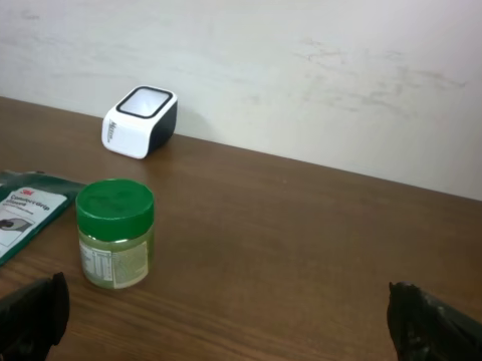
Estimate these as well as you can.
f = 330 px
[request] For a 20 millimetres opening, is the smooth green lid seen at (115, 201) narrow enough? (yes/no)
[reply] no
